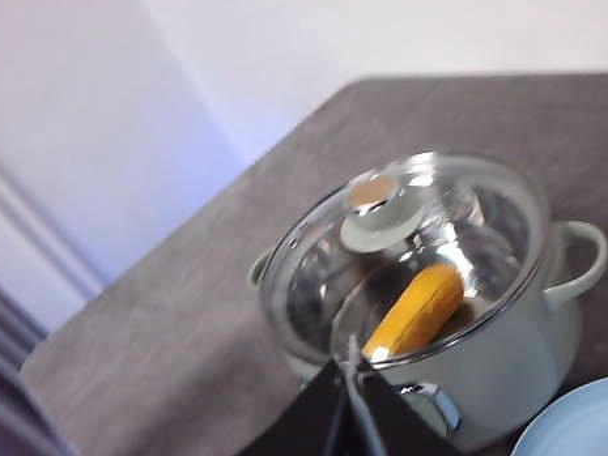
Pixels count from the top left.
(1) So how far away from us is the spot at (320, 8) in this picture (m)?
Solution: 1.111 m
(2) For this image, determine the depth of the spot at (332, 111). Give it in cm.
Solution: 108.3 cm
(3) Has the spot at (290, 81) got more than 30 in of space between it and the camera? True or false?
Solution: true
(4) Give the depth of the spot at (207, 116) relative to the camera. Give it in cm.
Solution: 166.5 cm
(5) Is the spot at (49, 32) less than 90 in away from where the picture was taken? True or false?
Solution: true
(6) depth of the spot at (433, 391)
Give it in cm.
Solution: 38.4 cm
